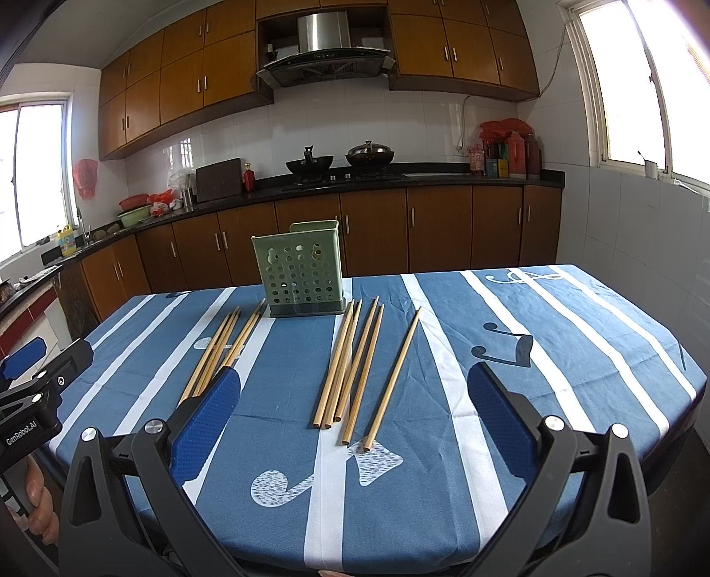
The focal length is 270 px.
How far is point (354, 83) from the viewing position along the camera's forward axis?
1672mm

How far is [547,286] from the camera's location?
482 mm

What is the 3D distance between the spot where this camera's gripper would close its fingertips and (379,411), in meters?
0.158

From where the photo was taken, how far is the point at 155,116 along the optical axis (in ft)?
4.417

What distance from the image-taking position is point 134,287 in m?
1.515

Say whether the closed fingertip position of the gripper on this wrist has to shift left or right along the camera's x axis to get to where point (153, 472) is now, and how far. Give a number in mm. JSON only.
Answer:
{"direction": "left", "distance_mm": 53}

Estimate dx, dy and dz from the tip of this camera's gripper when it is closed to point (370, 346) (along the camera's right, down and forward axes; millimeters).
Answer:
(20, 41, 232)

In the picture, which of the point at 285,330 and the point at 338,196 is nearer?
the point at 285,330

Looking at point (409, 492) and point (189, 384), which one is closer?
point (409, 492)

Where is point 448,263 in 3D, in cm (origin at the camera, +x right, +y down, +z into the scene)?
(59.8, -16.0, 167.0)

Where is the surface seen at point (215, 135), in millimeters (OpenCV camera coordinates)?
(-1146, -1267, 1796)

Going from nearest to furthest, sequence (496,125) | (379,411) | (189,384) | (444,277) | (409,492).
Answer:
(409,492), (379,411), (189,384), (444,277), (496,125)

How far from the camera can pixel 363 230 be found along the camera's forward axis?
5.182 ft

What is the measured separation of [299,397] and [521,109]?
2580mm

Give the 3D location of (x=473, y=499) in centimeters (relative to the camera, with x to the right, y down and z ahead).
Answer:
(9.7, 17.2, 15.9)

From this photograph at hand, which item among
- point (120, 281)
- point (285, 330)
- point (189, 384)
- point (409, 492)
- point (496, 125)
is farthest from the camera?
point (496, 125)

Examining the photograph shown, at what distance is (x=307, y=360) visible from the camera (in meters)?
0.351

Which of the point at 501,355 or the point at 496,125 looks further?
the point at 496,125

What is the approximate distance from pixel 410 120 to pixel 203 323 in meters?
2.038

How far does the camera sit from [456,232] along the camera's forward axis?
62.35 inches

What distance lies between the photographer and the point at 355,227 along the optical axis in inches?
61.94

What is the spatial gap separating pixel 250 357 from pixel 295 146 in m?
1.950

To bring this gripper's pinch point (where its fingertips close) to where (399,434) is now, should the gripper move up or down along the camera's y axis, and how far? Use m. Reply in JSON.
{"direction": "down", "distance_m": 0.104}

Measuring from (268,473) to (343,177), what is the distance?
1.725 meters

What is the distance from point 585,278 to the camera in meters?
0.499

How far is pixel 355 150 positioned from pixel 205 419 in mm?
1794

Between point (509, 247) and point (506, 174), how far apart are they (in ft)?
1.959
